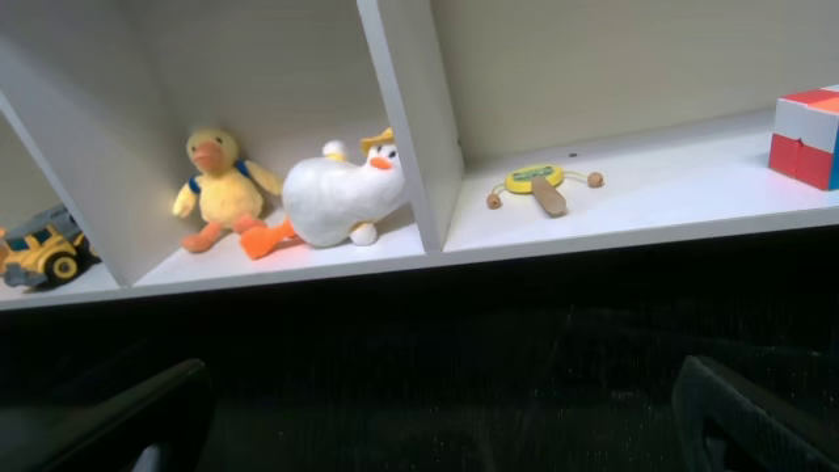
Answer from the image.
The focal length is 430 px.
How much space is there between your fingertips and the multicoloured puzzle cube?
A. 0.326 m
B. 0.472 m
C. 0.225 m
A.
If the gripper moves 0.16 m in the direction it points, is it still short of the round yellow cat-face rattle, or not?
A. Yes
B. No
A.
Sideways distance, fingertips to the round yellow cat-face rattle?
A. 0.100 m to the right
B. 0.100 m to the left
A.
